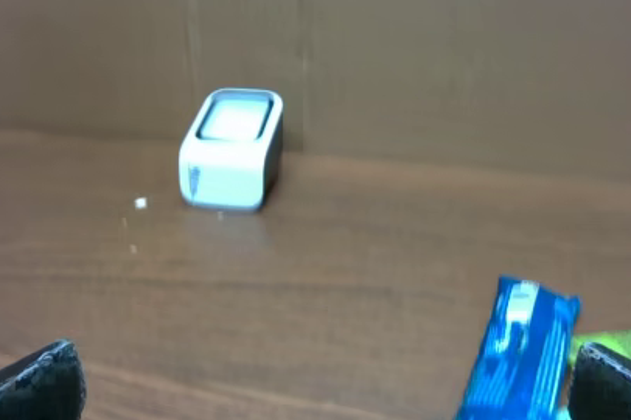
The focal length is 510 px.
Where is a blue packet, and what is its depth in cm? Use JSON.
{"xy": [513, 358], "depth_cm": 30.0}
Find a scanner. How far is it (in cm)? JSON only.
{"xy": [232, 148], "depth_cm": 49.7}
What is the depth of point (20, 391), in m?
0.076
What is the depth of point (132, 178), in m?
0.581
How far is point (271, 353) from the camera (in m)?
0.339
